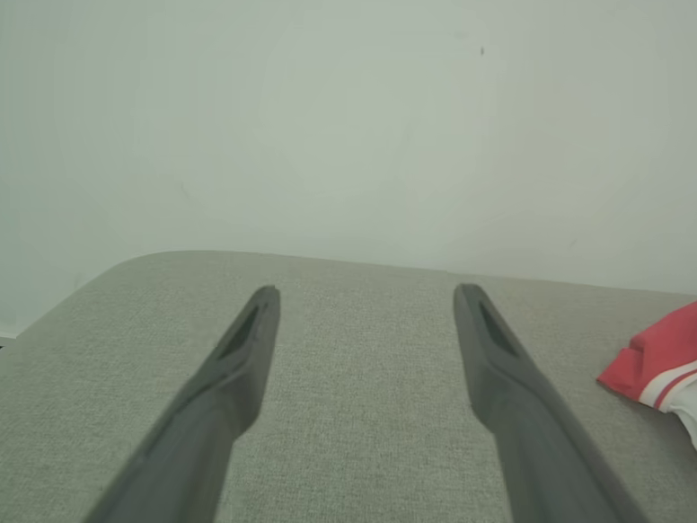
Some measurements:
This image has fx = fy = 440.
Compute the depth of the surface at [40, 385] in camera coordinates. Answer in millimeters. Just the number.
296
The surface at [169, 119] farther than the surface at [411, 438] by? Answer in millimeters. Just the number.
354
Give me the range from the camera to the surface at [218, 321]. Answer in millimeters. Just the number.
362
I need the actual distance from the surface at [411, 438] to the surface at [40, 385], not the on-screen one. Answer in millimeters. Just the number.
258
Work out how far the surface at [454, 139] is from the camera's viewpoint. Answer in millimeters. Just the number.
590
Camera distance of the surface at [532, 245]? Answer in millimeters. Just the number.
635
